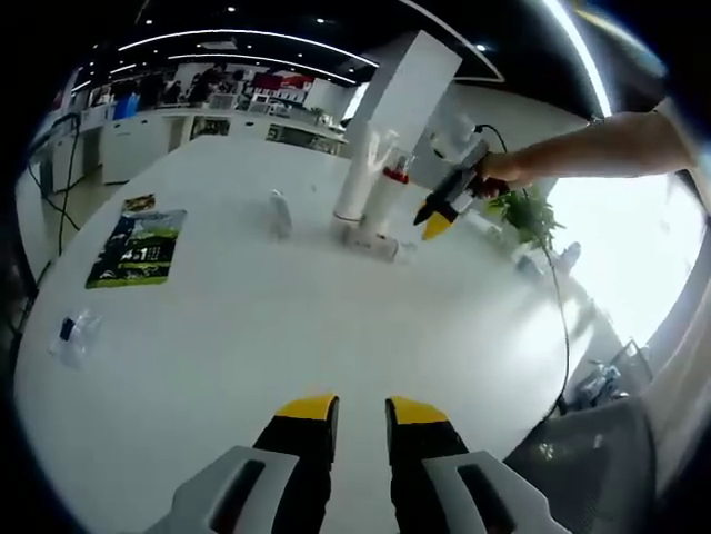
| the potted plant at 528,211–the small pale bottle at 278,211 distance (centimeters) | 99.0 |
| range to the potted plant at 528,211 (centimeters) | 79.4 |
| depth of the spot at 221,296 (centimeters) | 19.8 |
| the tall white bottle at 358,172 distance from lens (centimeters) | 30.6 |
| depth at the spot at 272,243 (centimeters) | 29.2 |
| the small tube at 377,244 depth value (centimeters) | 36.1 |
